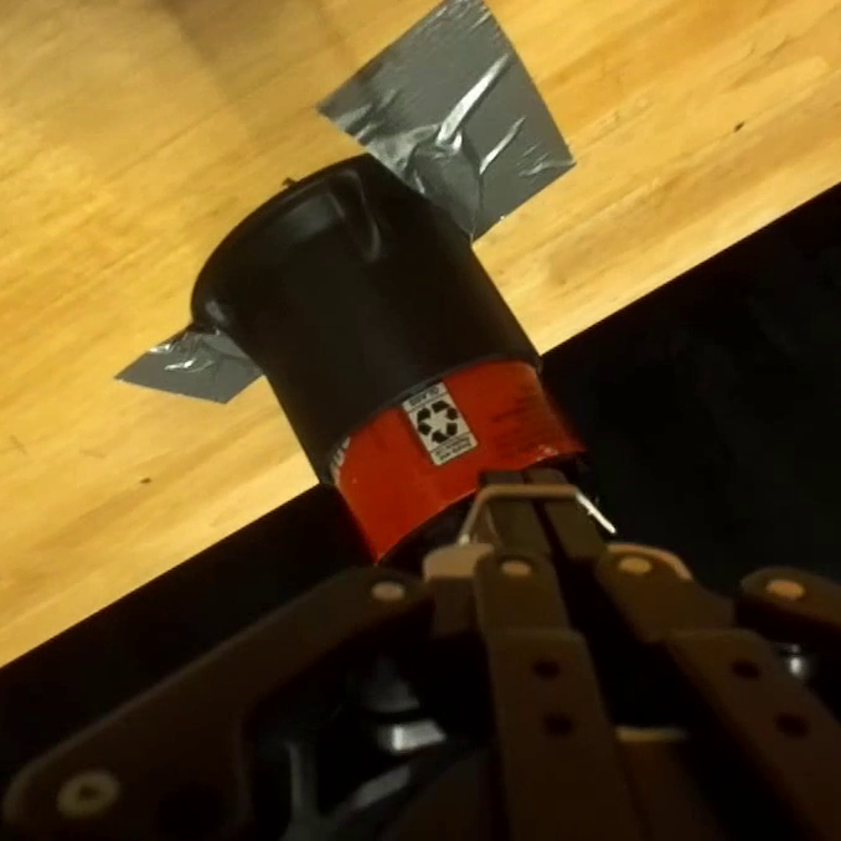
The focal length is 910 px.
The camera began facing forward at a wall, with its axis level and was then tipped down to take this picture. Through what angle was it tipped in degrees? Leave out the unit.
15
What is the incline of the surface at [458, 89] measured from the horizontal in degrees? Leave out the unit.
3
